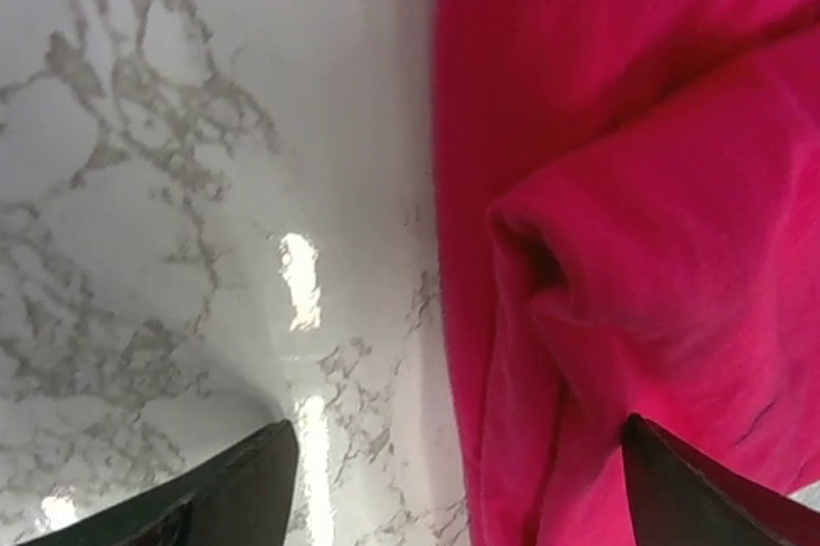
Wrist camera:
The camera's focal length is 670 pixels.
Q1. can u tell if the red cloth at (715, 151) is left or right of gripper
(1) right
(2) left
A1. (1)

